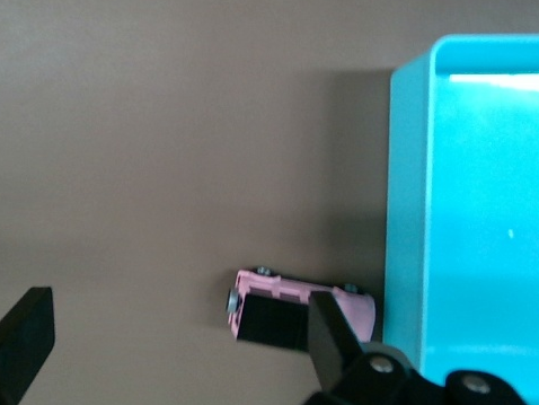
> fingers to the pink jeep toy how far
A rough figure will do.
21 centimetres.
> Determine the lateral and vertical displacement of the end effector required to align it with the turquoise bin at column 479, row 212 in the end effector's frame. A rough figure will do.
Right 25 centimetres; down 3 centimetres.
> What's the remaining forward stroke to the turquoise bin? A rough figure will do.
22 centimetres.
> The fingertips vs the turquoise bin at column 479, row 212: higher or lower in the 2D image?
Lower.
